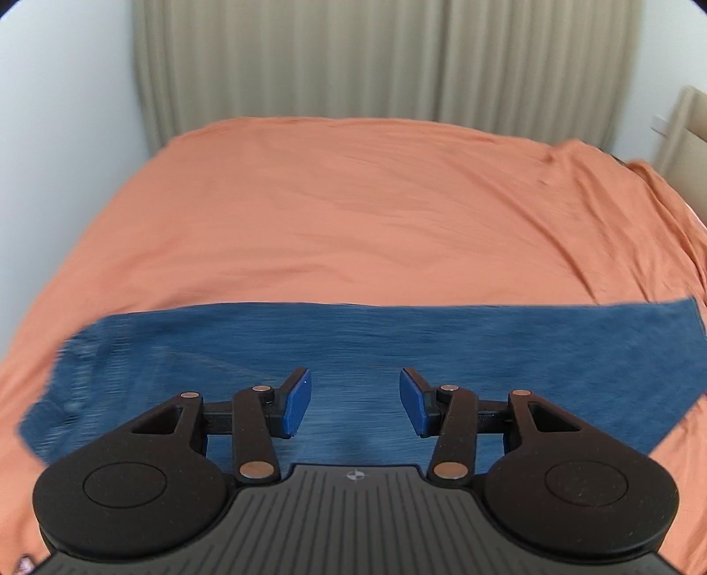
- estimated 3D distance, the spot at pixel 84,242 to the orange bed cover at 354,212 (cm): 42
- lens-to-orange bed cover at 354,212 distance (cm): 48
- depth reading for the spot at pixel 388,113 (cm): 126
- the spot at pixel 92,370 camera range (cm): 21
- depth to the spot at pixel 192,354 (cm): 24
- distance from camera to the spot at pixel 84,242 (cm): 37
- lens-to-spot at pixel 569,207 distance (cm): 57
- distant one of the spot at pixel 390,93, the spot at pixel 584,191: spot at pixel 390,93
